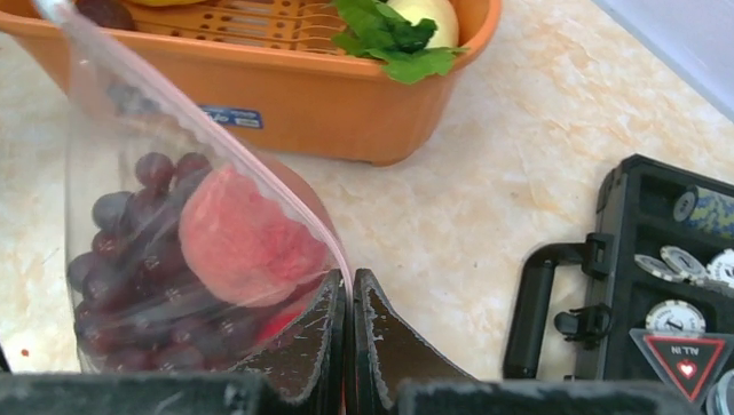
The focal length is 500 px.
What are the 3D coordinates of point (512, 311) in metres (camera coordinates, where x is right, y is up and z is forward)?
(0.125, -0.090, 0.427)

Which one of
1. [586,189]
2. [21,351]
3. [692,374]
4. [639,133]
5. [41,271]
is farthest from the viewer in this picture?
[639,133]

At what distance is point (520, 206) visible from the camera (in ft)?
1.545

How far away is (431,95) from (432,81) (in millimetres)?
21

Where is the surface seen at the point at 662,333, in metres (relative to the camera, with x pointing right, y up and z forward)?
(0.228, -0.097, 0.379)

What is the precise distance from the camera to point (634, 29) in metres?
0.588

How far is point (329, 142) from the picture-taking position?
16.62 inches

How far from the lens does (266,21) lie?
0.526m

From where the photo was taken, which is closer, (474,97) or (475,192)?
(475,192)

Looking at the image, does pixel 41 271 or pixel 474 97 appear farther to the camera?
pixel 474 97

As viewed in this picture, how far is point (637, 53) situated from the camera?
0.567 m

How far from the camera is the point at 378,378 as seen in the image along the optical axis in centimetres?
7.3

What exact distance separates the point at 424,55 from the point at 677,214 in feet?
0.925

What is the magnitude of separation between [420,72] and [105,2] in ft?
1.084

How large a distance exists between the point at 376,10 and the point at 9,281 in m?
0.370

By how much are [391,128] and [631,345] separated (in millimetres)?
253

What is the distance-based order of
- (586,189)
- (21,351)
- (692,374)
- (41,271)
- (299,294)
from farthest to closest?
(586,189) → (41,271) → (21,351) → (692,374) → (299,294)

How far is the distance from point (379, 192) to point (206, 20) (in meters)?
0.263

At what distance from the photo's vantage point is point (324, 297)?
0.117m

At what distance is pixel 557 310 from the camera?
42.7 centimetres

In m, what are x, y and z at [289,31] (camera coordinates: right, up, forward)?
(-0.082, 0.185, 0.518)

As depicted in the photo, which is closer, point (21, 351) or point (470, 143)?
point (21, 351)

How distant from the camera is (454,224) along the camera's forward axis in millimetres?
458
